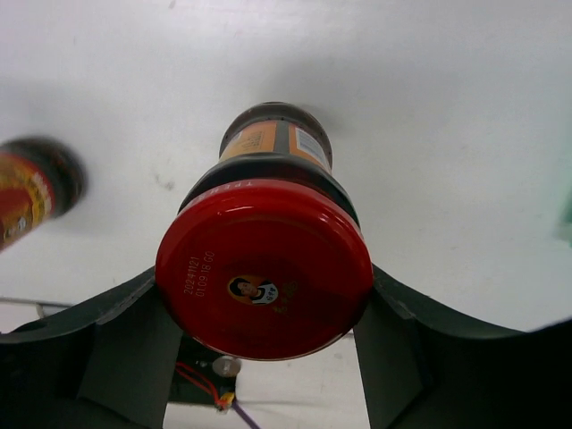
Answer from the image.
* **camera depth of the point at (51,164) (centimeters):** 25.1
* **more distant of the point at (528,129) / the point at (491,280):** point at (491,280)
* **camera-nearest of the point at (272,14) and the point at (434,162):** point at (272,14)
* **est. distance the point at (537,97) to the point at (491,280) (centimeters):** 15.6
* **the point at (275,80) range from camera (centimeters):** 24.6
